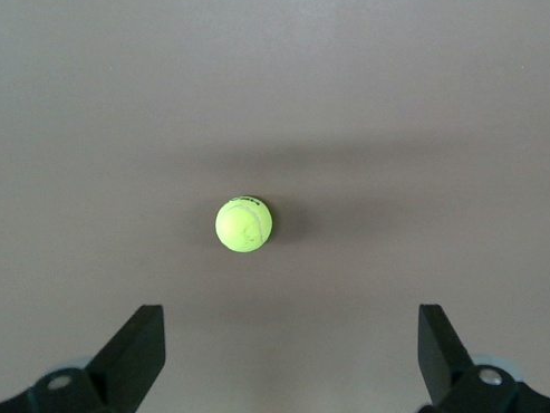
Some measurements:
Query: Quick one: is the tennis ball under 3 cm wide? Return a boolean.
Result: False
